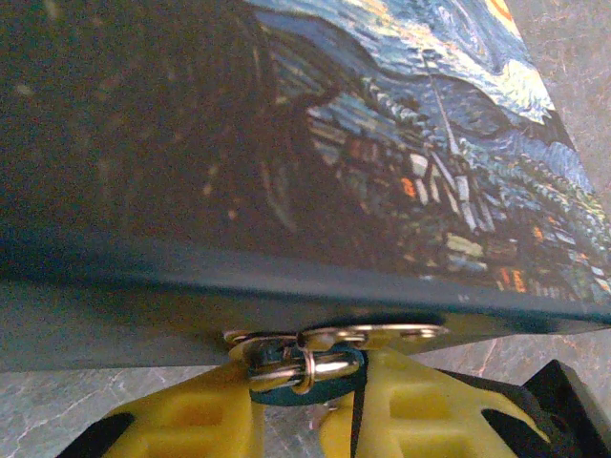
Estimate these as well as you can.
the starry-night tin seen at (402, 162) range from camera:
7 centimeters
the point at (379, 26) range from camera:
8 centimeters
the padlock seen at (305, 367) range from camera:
7 centimeters
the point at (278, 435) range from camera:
17 centimeters
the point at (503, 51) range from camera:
10 centimeters
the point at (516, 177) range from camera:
8 centimeters
